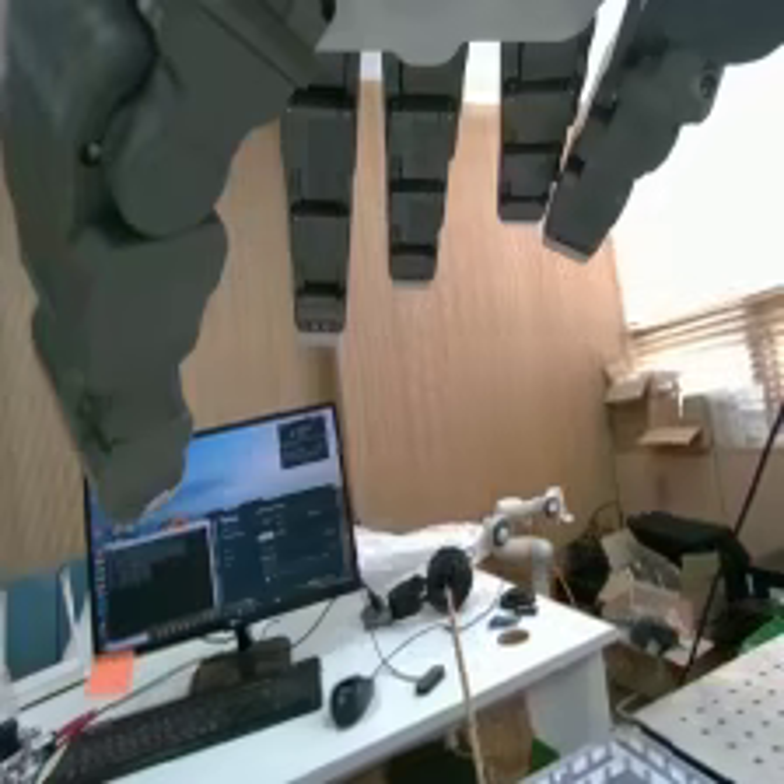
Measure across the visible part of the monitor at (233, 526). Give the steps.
Actual span: about 53.4 cm
Opposite edges: (90, 560), (346, 500)
Span in the image = sqrt((346 - 90)^2 + (560 - 500)^2) = 263 px
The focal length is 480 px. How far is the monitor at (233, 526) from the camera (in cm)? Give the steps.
Distance from the camera = focal length * actual span / span in the image = 480 * 53.4 / 263 = 97.5 cm
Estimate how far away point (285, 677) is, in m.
0.915
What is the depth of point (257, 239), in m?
2.847
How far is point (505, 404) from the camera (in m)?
3.137
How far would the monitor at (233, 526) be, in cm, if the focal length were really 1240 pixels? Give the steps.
Distance from the camera = focal length * actual span / span in the image = 1240 * 53.4 / 263 = 251.8 cm
